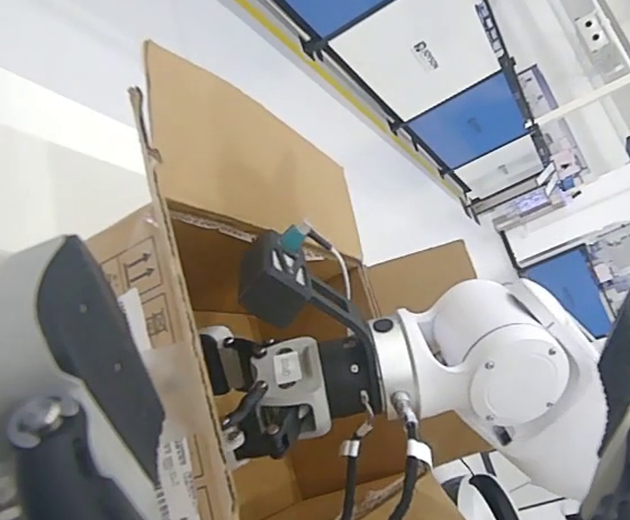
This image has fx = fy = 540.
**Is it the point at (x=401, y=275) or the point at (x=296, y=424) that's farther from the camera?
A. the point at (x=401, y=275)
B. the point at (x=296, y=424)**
A

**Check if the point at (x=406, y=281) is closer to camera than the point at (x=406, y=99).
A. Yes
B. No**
A

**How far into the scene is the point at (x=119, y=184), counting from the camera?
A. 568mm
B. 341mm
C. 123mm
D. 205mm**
A

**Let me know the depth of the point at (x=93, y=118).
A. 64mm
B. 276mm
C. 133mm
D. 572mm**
D

